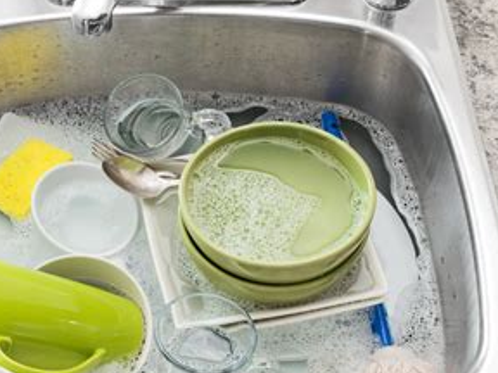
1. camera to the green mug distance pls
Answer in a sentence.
From where the picture was taken, the green mug is about 1.20 metres away.
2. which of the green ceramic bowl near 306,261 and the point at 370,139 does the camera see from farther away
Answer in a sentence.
Comparing how far the green ceramic bowl near 306,261 and the point at 370,139 are from the camera, the farther is the point at 370,139.
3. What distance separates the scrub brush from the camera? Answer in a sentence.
Seen from the camera, the scrub brush lies at a depth of 1.24 metres.
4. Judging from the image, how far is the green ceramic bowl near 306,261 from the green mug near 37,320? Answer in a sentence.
The actual distance between the green ceramic bowl near 306,261 and the green mug near 37,320 is close to 0.20 metres.
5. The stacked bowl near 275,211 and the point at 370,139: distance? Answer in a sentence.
As the crow flies, the stacked bowl near 275,211 to the point at 370,139 is 0.18 metres.
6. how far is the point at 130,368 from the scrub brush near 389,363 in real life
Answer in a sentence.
The scrub brush near 389,363 and the point at 130,368 are 0.19 metres apart.
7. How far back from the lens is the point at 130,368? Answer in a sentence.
Measured from the camera, the point at 130,368 is 1.25 metres away.
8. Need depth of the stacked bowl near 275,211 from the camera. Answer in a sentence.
The distance between the lens and the stacked bowl near 275,211 is 1.28 metres.
